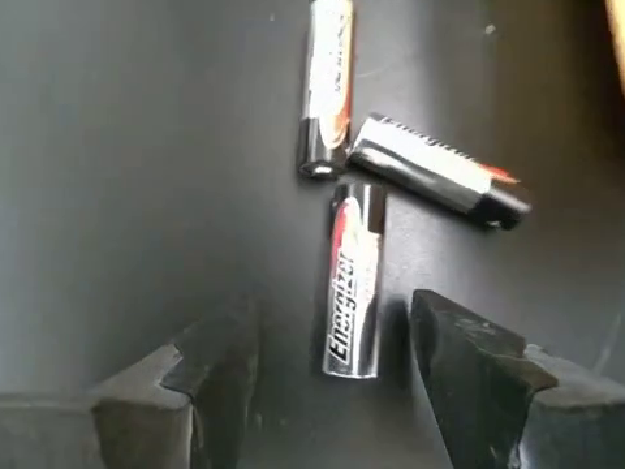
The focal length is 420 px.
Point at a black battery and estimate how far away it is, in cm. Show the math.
Location: (327, 99)
Edge pixels: (305, 87), (349, 90)
Size in the image = sqrt((349 - 305)^2 + (90 - 87)^2) = 44 px
Physical size ≈ 1.2 cm
Depth = focal length * physical size / size in the image = 420 * 1.2 / 44 = 11.5 cm
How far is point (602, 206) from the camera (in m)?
0.12
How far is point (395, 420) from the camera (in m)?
0.11
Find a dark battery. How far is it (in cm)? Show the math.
Location: (396, 151)
Edge pixels: (358, 134), (525, 213)
Size in the image = sqrt((525 - 358)^2 + (213 - 134)^2) = 185 px
Physical size ≈ 4.6 cm
Depth = focal length * physical size / size in the image = 420 * 4.6 / 185 = 10.4 cm
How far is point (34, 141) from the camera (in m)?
0.13
